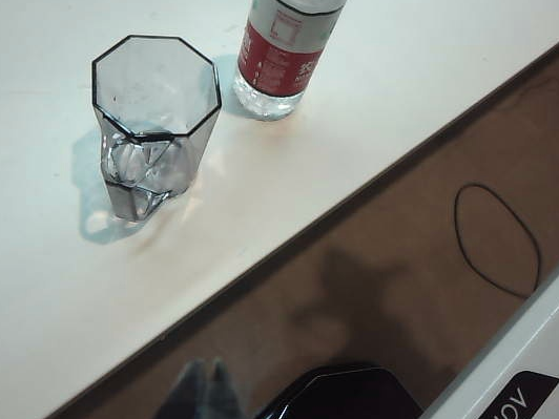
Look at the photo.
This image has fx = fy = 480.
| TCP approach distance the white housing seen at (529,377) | 15.0 cm. |
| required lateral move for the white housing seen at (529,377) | Right. |
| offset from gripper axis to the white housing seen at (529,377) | Right by 18.7 cm / down by 17.9 cm. |
